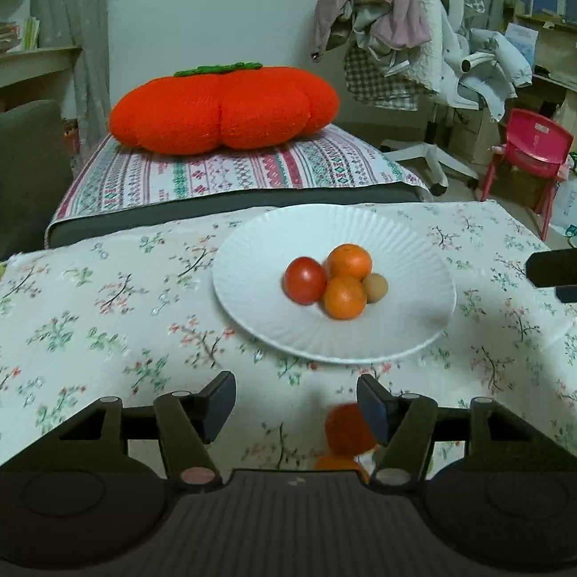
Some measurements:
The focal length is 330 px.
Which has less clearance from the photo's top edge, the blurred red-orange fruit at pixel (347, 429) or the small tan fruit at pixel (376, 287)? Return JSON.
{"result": "the small tan fruit"}

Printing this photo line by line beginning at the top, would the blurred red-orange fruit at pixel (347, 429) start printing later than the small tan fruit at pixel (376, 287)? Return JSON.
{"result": "yes"}

